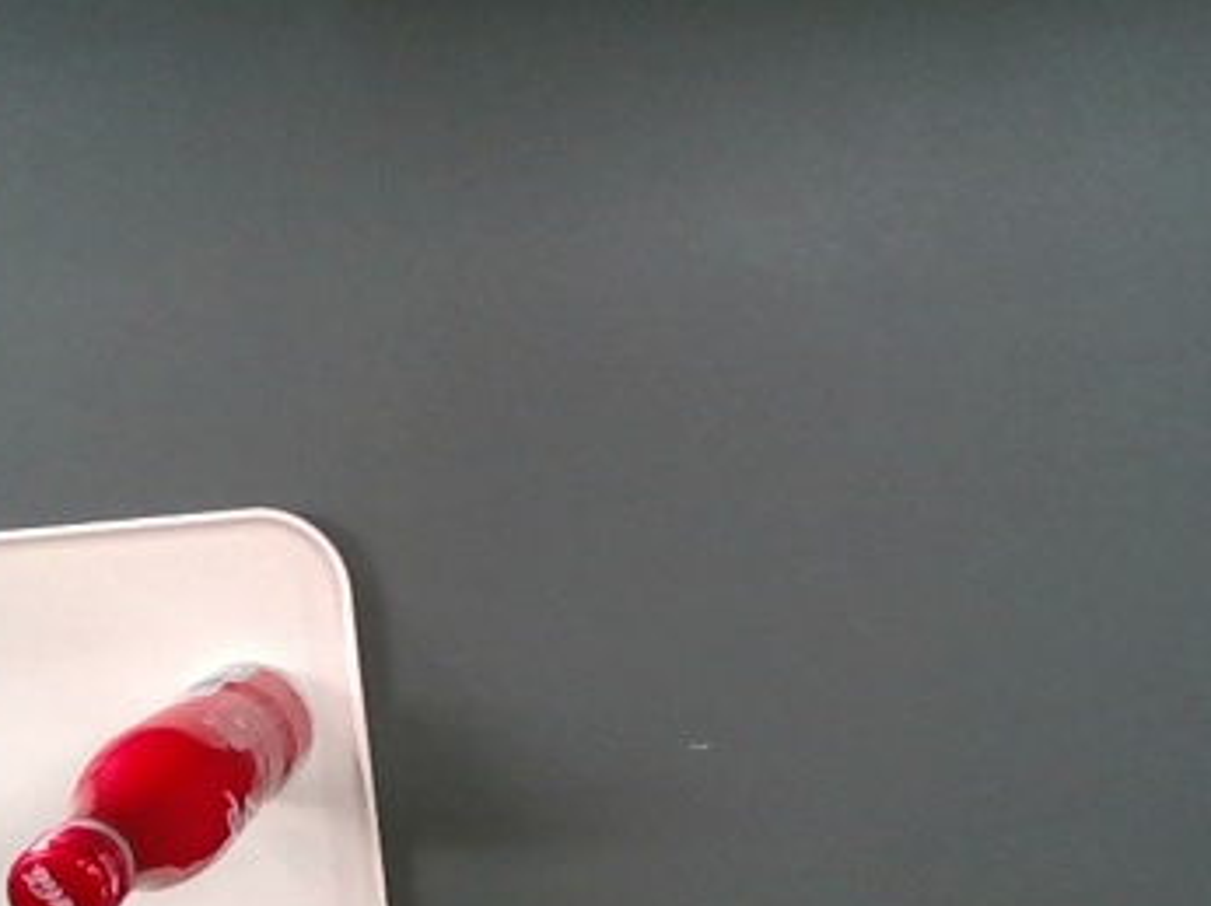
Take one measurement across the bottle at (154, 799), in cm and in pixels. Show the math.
Actual span ≈ 4.8 cm
Edge pixels: (104, 749), (213, 858)
Apparent span = √((213 - 104)² + (858 - 749)²) = 154 px
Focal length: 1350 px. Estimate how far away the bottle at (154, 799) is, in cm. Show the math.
Distance from the camera = focal length · actual span / apparent span = 1350 · 4.8 / 154 = 42.1 cm
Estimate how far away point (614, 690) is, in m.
0.537
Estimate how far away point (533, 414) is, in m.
0.523
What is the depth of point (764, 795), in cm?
54.2
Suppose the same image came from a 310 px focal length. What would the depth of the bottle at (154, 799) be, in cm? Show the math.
Distance from the camera = focal length · actual span / apparent span = 310 · 4.8 / 154 = 9.7 cm
